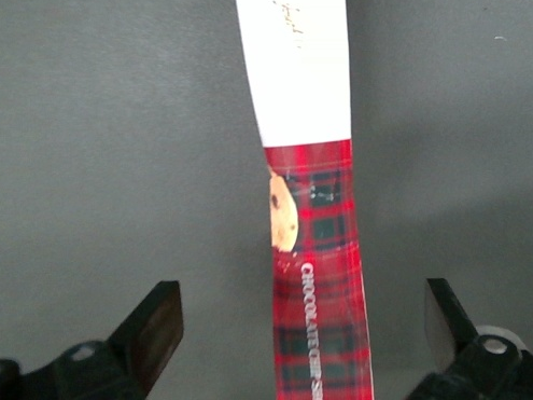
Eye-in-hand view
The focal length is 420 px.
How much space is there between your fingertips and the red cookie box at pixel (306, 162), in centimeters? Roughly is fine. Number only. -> 5
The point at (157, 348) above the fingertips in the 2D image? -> no
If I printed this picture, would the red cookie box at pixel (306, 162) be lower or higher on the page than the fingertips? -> higher
